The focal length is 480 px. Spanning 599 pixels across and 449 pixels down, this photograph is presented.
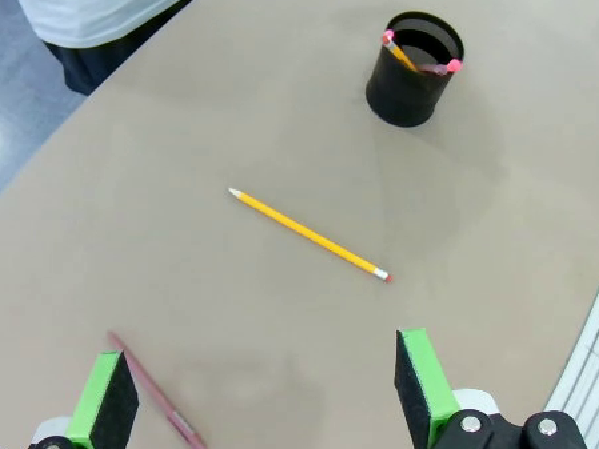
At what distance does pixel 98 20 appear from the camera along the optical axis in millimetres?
649

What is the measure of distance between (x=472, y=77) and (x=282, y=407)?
440 millimetres

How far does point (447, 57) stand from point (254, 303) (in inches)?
12.47

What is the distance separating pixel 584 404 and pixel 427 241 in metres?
0.37

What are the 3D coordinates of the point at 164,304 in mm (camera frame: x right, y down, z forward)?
(-129, 77, 449)

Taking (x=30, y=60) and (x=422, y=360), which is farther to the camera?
(x=30, y=60)

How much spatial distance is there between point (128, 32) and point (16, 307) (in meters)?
0.48

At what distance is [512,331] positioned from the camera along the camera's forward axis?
0.47 meters

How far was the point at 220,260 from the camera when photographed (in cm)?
46.7

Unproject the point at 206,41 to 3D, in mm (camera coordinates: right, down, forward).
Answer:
(-110, -220, 547)

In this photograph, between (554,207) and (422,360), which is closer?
(422,360)

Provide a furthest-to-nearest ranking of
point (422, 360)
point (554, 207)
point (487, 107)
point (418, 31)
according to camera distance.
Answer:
point (487, 107), point (554, 207), point (418, 31), point (422, 360)

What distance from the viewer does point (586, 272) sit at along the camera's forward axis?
0.49m

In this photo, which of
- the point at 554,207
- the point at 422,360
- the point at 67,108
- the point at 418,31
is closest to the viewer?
the point at 422,360

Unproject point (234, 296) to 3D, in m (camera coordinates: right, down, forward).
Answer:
(-0.062, 0.069, 0.456)

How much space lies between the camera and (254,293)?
0.46 metres

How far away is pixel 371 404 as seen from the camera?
43.4 centimetres

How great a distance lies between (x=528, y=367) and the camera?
454 millimetres

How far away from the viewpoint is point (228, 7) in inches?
22.30

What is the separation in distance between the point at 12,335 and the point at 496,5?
0.74 m

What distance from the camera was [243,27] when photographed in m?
0.56

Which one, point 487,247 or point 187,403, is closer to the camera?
point 187,403

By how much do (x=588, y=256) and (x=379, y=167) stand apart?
0.27 metres
